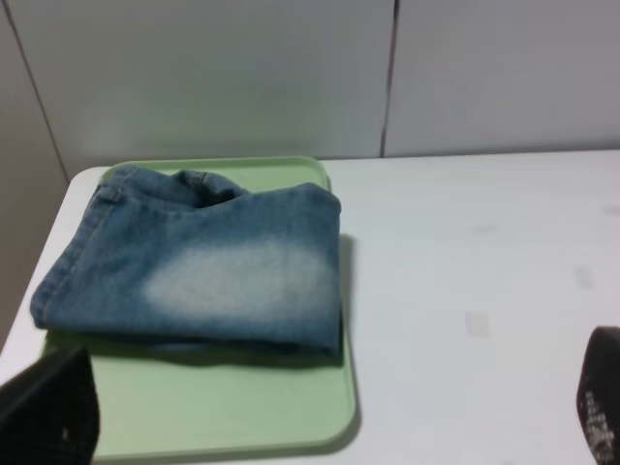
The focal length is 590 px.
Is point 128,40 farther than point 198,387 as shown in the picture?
Yes

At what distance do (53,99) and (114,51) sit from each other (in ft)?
0.322

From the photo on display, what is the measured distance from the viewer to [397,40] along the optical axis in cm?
62.2

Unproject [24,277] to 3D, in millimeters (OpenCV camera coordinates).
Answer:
(-383, 63, 801)

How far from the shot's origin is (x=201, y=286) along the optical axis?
496mm

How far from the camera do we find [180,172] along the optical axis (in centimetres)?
60.3

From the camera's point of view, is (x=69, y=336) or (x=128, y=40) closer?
(x=69, y=336)

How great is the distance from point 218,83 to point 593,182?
1.443 feet

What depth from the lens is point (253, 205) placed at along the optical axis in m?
0.560

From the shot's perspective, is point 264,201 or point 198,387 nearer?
point 198,387

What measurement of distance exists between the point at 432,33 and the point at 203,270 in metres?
0.343

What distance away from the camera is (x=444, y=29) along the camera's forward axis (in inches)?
24.21

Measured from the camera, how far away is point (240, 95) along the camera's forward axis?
66.3 centimetres

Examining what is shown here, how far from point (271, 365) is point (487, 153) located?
0.397m

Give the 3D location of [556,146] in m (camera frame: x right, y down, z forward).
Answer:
(0.301, -0.102, 0.722)

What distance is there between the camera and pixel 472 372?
0.489m

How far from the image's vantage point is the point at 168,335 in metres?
0.487

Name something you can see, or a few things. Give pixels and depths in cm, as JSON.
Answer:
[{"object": "shorts", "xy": [214, 272], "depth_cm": 50.5}]
